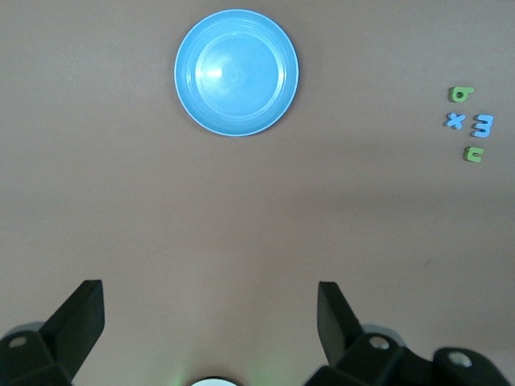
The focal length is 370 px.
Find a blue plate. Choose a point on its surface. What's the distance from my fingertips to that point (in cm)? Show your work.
Where the fingertips would meet: at (210, 302), depth ≈ 16.4 cm
Blue plate: at (235, 70), depth ≈ 60.0 cm
Ahead = object depth − fingertip depth = 60.0 − 16.4 = 43.6 cm
Right of the fingertips ≈ 1.4 cm
Down from the fingertips ≈ -21.7 cm
Total distance = √(ahead² + right² + down²) = √(43.6² + 1.4² + (-21.7)²) = 48.7 cm
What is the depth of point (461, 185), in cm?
62.2
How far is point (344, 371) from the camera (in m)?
0.087
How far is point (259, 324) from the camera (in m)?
0.680
